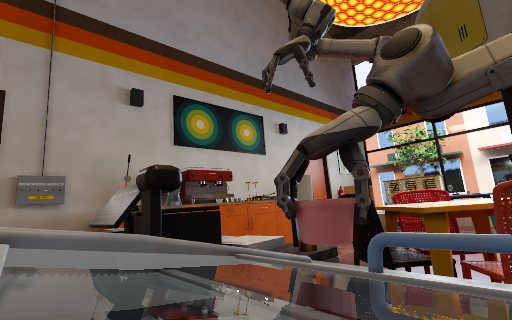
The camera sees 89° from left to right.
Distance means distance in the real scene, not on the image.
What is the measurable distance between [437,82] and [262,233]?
384.9 centimetres

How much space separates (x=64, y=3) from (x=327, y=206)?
4.353 metres

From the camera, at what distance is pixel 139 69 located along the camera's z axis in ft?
12.382

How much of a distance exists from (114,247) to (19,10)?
13.441 feet

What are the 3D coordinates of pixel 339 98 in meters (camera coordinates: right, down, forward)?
(2.450, -1.805, 7.681)

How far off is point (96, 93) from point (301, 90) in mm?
4505

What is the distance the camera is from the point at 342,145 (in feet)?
1.226

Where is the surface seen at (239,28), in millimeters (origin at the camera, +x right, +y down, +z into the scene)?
(-337, -2685, 5343)

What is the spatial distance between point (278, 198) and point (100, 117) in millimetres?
3620

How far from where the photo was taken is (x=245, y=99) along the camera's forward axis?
5095 mm

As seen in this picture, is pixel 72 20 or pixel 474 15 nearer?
pixel 474 15

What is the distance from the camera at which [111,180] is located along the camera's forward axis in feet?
10.741

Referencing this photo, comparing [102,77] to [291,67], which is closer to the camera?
[102,77]

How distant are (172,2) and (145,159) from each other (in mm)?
2730

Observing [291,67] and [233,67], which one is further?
[291,67]

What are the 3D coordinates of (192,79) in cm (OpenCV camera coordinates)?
(-105.6, -133.9, 435.4)

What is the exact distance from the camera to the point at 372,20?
132.43 inches

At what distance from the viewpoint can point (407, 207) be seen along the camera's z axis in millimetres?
1447

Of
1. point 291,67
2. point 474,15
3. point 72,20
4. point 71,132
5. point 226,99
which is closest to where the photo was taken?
point 474,15

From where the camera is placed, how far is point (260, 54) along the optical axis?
564.0cm

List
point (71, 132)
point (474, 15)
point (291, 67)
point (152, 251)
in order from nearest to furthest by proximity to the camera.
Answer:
point (152, 251)
point (474, 15)
point (71, 132)
point (291, 67)

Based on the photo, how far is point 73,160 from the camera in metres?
3.046

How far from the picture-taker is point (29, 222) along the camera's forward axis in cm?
269.7
